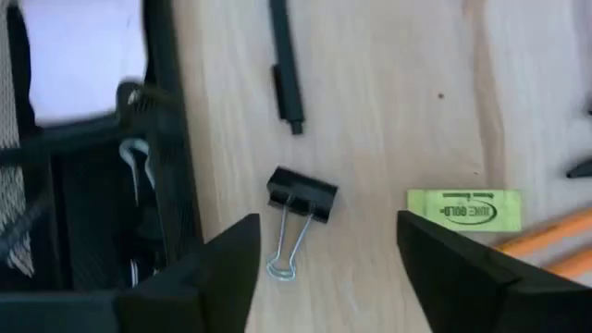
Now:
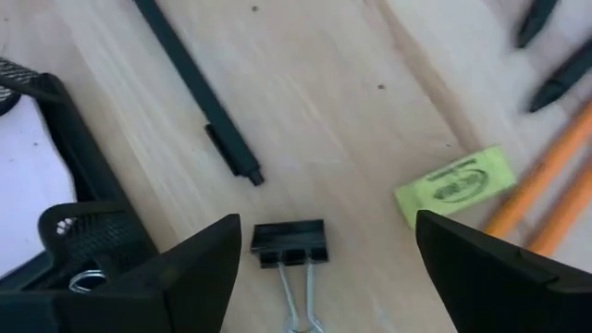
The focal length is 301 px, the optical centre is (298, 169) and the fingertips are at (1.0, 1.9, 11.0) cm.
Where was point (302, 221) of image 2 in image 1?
[318, 180]
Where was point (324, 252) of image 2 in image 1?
[326, 215]
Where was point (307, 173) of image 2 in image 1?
[341, 143]
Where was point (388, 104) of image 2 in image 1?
[440, 114]
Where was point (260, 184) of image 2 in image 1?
[297, 134]
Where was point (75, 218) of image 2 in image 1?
[141, 95]
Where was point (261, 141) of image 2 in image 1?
[314, 100]
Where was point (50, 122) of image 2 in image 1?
[146, 7]
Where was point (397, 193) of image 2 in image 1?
[409, 194]
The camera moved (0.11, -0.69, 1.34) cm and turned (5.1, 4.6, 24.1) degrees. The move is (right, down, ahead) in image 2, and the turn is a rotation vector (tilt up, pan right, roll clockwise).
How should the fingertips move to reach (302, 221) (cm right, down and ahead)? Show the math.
Match in image 1: (318, 180)
Lens distortion: small
Without the rotation = (318, 180) rotated by (-5.1, -4.6, -24.1) degrees = (303, 202)
Shift in y = 202 − 221 = -19 px
Pixels from centre = 202 − 169 = 33 px
Depth = (focal length × move down − pixels from centre × move ahead) / shift = (301 × (-0.69) − 33 × 1.34) / (-19) = (-207.69 − 44.22) / (-19) = -251.91 / (-19) = 13.3 cm
Right of the camera = (x − centre x) × depth / focal length = (302 − 298) × 13.3 / 301 = 0.2 cm
Down from the camera = (y − centre y) × depth / focal length = (221 − 169) × 13.3 / 301 = 2.3 cm
From the fingertips = (right, down, depth) − fingertips = (0.2, 2.3, 13.3) − (1.0, 1.9, 11.0) = (-0.8, 0.4, 2.3) cm
Would the fingertips close on that exact spot? no
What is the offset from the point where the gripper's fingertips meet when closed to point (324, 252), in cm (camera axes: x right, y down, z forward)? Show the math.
Match in image 1: (326, 215)
Lens distortion: small
Without the rotation = (326, 215) rotated by (-5.1, -4.6, -24.1) degrees = (325, 231)
Shift in y = 231 − 252 = -21 px
Pixels from centre = 231 − 169 = 62 px
Depth = (focal length × move down − pixels from centre × move ahead) / shift = (301 × (-0.69) − 62 × 1.34) / (-21) = (-207.69 − 83.08) / (-21) = -290.77 / (-21) = 13.8 cm
Right of the camera = (x − centre x) × depth / focal length = (324 − 298) × 13.8 / 301 = 1.2 cm
Down from the camera = (y − centre y) × depth / focal length = (252 − 169) × 13.8 / 301 = 3.8 cm
From the fingertips = (right, down, depth) − fingertips = (1.2, 3.8, 13.8) − (1.0, 1.9, 11.0) = (0.2, 1.9, 2.8) cm
Would the fingertips close on that exact spot? no
